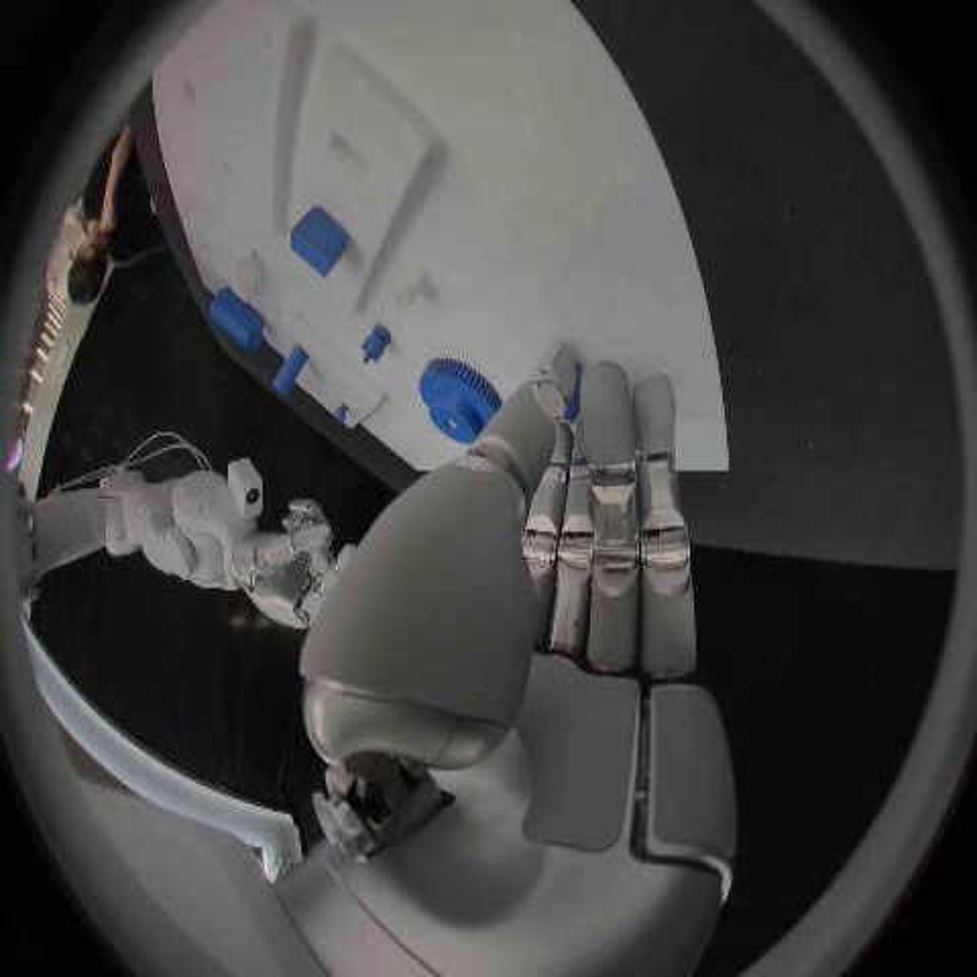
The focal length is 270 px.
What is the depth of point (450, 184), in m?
0.072
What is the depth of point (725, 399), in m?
0.089
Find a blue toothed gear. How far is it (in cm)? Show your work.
Pixel: (456, 395)
Edges: (436, 422), (474, 371)
Apparent span = sqrt((474 - 436)^2 + (422 - 371)^2) = 64 px
True span ≈ 3.9 cm
Distance from the camera = focal length * true span / apparent span = 270 * 3.9 / 64 = 16.5 cm
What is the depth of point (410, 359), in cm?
17.0
